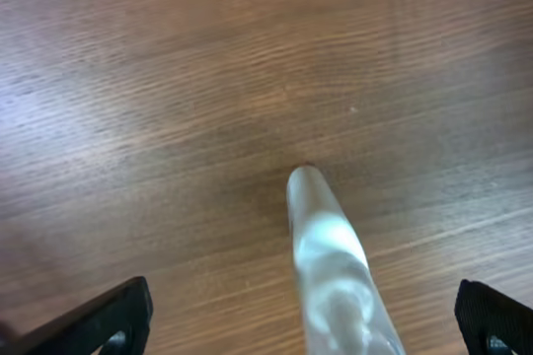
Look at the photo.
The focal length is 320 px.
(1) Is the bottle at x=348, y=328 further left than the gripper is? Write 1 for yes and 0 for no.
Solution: 0
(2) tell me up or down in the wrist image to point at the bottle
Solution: down
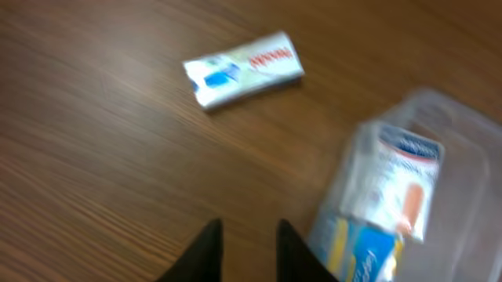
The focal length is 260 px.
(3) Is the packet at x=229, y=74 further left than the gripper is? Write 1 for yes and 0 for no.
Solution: 1
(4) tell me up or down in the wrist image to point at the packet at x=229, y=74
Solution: up
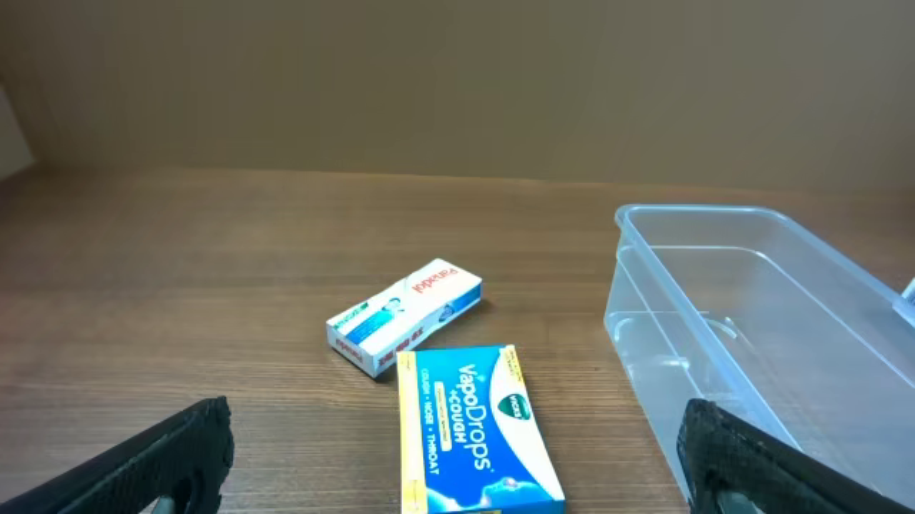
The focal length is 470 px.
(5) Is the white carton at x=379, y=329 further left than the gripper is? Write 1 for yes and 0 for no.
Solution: 1
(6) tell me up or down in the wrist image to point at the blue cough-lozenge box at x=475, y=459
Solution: down
